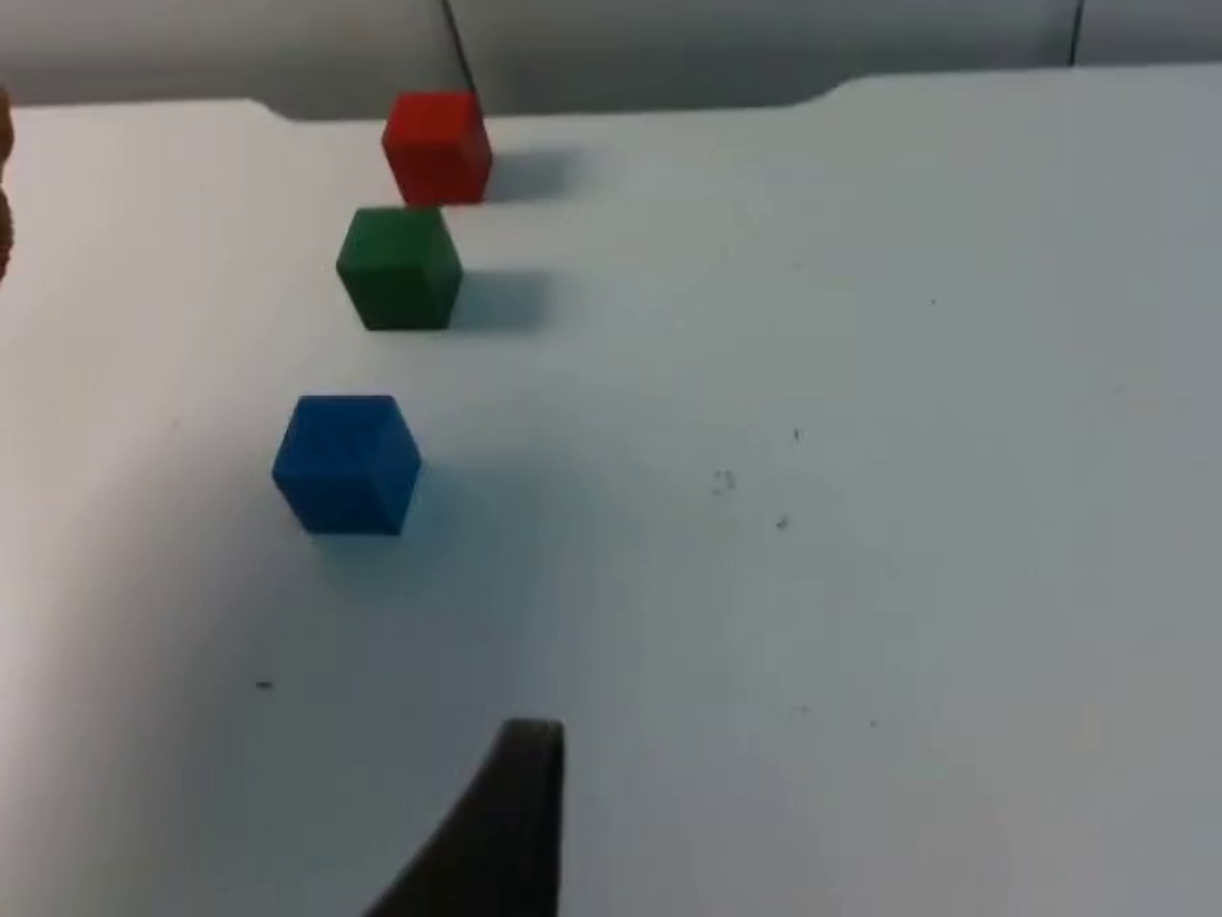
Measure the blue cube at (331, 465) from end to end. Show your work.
Real span ≈ 7.5 cm
Opposite edges: (273, 465), (421, 465)
Span in the image = 421 - 273 = 148 px
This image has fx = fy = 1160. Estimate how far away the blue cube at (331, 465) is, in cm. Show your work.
Depth = focal length * real span / span in the image = 1160 * 7.5 / 148 = 58.8 cm
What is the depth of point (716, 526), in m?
0.552
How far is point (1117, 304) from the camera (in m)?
0.597
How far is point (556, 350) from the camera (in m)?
0.640
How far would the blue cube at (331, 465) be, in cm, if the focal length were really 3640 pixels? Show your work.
Depth = focal length * real span / span in the image = 3640 * 7.5 / 148 = 184.5 cm
